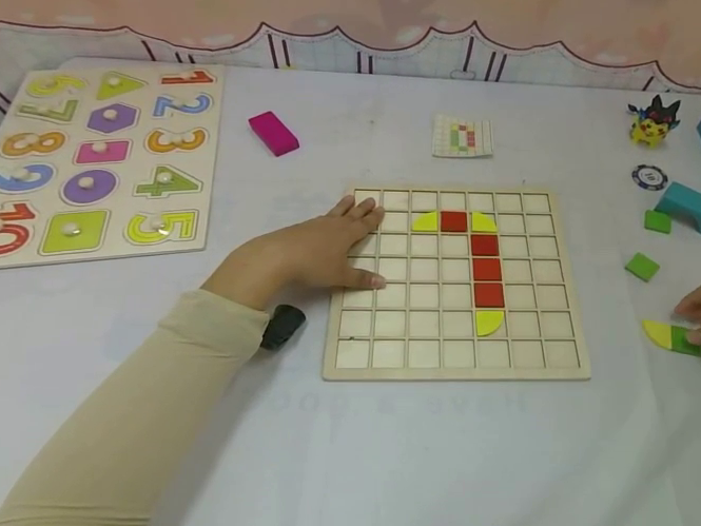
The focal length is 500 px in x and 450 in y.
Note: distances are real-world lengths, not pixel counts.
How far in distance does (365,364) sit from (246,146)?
0.303 m

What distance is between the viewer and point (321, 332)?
450 mm

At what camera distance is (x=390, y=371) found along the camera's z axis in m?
0.427

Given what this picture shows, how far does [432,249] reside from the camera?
0.486 m

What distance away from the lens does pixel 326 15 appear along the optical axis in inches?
22.02

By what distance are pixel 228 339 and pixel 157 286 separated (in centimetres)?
16.4

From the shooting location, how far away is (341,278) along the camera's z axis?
0.433 metres

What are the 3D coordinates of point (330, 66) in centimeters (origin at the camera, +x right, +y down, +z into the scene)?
(-2.6, -27.2, 62.6)

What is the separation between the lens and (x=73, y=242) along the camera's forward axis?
0.512m

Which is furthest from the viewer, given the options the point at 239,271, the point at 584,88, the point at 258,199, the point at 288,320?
the point at 584,88

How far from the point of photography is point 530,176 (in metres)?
0.525

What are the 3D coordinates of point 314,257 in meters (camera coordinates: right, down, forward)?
(-0.027, -0.005, 0.403)

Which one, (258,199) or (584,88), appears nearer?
(258,199)

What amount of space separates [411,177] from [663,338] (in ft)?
0.991

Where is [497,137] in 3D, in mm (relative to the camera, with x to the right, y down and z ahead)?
(170, -161, 559)

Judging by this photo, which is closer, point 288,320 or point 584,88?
point 288,320

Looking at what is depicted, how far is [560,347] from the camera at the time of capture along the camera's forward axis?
422 mm

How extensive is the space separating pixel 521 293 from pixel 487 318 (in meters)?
0.043

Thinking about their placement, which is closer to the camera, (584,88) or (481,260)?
(481,260)

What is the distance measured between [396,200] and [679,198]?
0.977ft

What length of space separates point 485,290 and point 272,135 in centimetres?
29.8

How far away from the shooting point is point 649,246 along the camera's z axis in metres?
0.468

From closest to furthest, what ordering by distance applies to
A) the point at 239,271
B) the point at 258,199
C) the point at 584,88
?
the point at 239,271
the point at 258,199
the point at 584,88
